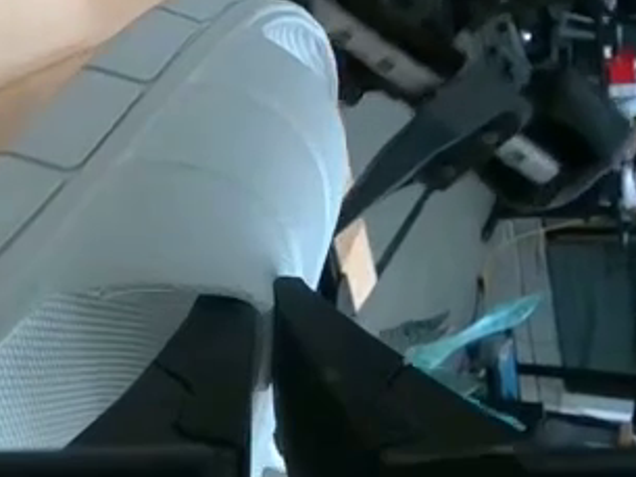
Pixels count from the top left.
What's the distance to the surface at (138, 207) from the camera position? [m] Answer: approximately 0.11 metres
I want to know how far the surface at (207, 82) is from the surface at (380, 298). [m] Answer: approximately 3.12 metres
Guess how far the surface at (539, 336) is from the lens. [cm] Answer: approximately 503 centimetres
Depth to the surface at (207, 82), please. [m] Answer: approximately 0.13 metres
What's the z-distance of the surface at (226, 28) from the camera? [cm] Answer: approximately 14 centimetres
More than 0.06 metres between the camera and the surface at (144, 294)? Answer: yes
